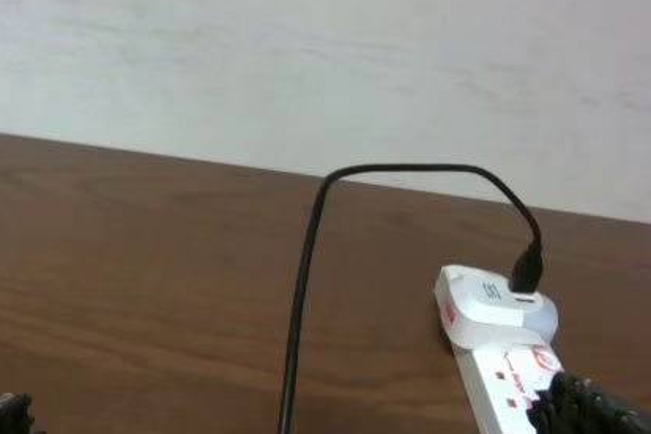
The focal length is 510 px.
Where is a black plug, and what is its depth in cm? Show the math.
Position in the image: (524, 278)
Edges: (520, 292), (537, 242)
Span in the image = √((537 - 520)² + (292 - 242)²) = 53 px
Physical span ≈ 3.5 cm
Distance = focal length · physical span / span in the image = 510 · 3.5 / 53 = 33.7 cm
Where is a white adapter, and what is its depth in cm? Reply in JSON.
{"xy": [500, 324], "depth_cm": 32.1}
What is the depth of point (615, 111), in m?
0.544
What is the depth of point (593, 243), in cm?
52.5
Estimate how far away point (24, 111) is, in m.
0.619
